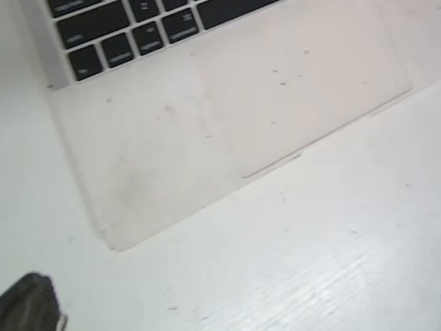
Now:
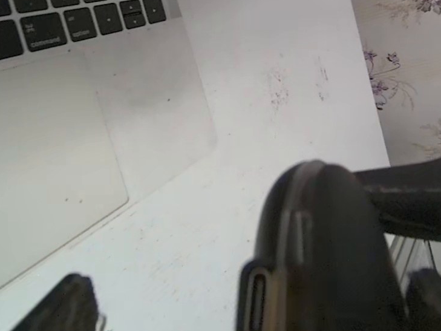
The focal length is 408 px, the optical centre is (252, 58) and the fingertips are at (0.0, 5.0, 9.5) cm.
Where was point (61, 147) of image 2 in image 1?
[356, 45]
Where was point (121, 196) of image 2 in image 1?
[405, 84]
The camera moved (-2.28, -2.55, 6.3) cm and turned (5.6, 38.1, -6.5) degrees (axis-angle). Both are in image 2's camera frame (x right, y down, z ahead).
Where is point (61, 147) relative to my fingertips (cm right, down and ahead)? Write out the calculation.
Match in image 1: (356, 45)
Lens distortion: small, but non-square pixels can throw off triangulation
Depth ≈ 21.1 cm
Right of the camera ≈ -9.9 cm
Down from the camera ≈ 4.3 cm
From the fingertips = (right, down, depth) − fingertips = (-9.9, 4.3, 21.1) − (0.0, 5.0, 9.5) = (-9.9, -0.7, 11.6) cm
Is that point where the fingertips would close? no
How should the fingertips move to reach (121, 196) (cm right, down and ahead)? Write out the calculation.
Match in image 1: (405, 84)
Lens distortion: small, but non-square pixels can throw off triangulation
Depth ≈ 23.5 cm
Right of the camera ≈ -7.6 cm
Down from the camera ≈ 7.4 cm
From the fingertips = (right, down, depth) − fingertips = (-7.6, 7.4, 23.5) − (0.0, 5.0, 9.5) = (-7.6, 2.4, 14.0) cm
Is that point where the fingertips would close? no
